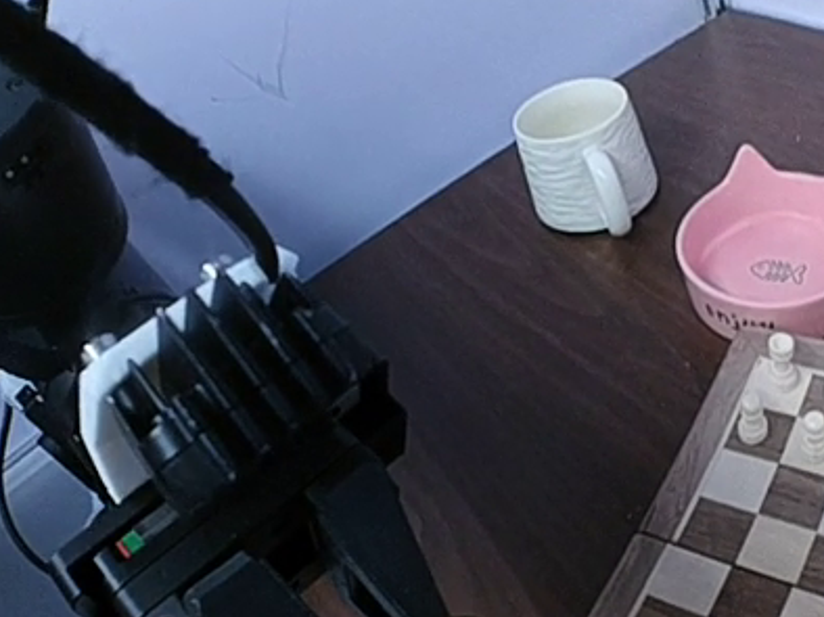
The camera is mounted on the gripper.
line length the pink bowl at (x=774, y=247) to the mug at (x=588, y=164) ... 139 mm
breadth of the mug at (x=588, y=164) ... 92 mm
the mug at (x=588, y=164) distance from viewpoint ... 472 mm
